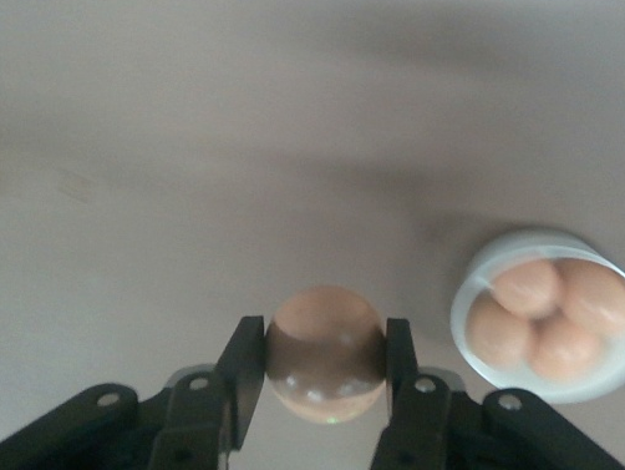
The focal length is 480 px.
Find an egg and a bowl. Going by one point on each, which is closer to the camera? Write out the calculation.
Egg: at (323, 350), depth: about 14.6 cm
Bowl: at (553, 388), depth: about 32.7 cm
Depths: 14.6 < 32.7
Answer: egg
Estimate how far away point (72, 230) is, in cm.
39.7
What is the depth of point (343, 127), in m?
0.325
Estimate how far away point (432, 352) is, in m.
0.385
